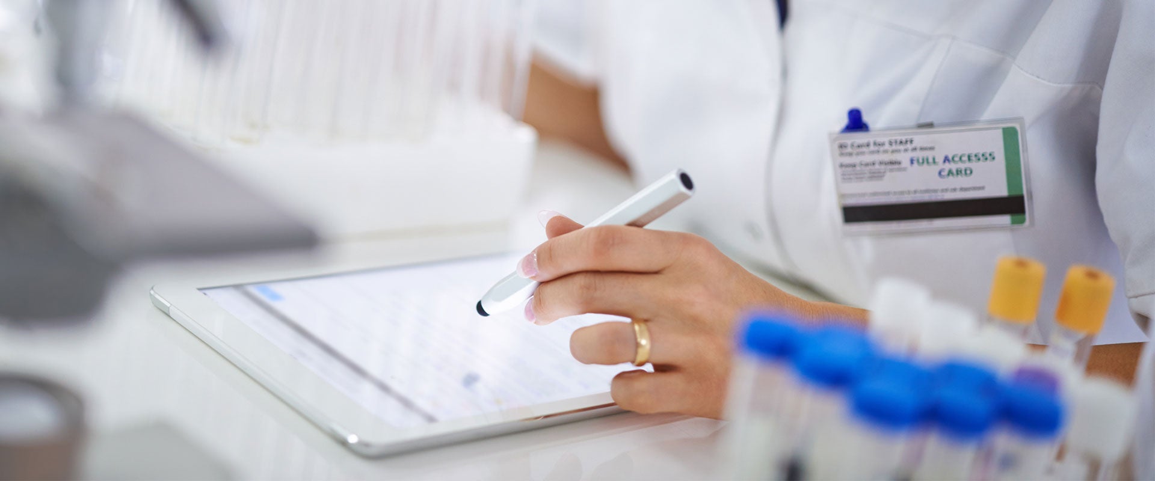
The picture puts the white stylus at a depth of 53.5 centimeters.
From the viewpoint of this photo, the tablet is 56.8 centimeters away.
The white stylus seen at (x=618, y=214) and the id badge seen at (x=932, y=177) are 18.5 centimeters apart.
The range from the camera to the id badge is 62.6 centimeters.
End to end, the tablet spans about 20.8 centimeters.
